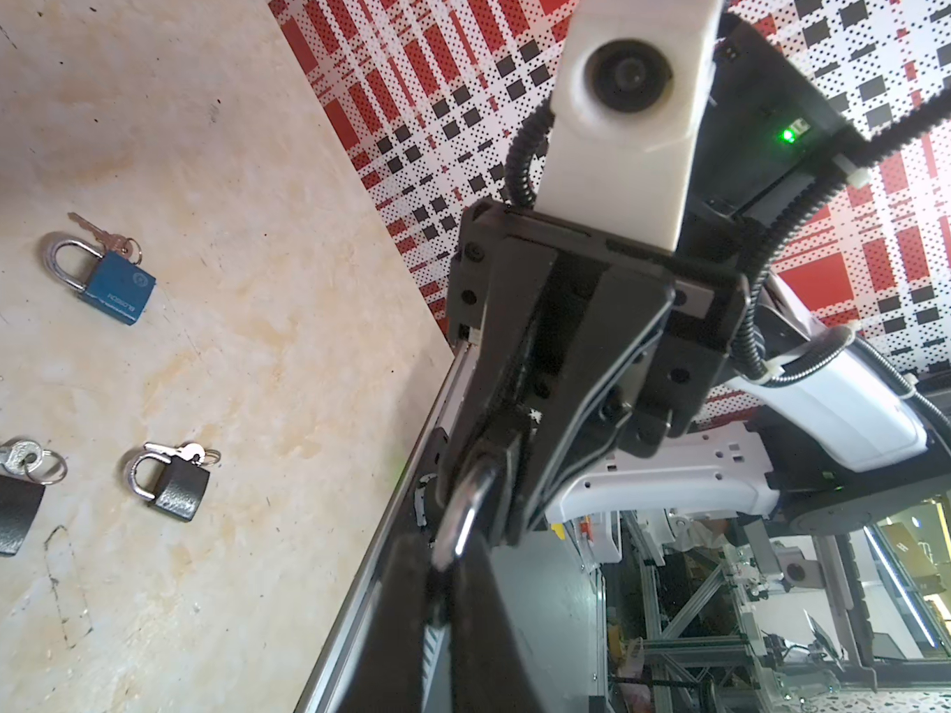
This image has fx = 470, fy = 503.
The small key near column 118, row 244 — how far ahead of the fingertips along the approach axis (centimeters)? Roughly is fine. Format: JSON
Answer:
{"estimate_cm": 26}
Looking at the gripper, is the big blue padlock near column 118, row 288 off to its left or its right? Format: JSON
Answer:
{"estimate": "left"}
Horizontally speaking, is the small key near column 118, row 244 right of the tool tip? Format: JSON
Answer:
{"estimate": false}
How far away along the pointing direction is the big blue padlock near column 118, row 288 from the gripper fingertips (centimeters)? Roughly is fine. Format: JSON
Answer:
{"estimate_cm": 22}
